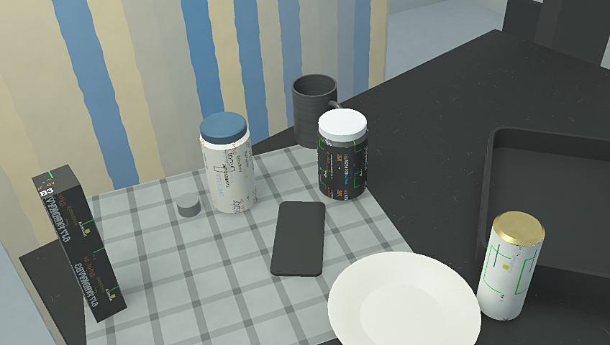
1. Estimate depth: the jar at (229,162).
762 millimeters.
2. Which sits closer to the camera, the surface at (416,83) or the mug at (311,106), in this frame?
The mug at (311,106).
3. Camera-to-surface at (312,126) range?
919 millimeters.
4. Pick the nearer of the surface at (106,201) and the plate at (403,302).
The plate at (403,302).
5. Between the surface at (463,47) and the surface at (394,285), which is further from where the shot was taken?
The surface at (463,47).
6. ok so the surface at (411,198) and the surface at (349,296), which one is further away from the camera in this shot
The surface at (411,198).
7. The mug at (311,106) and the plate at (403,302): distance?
358 millimeters.
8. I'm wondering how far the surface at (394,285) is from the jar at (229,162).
274 millimeters.
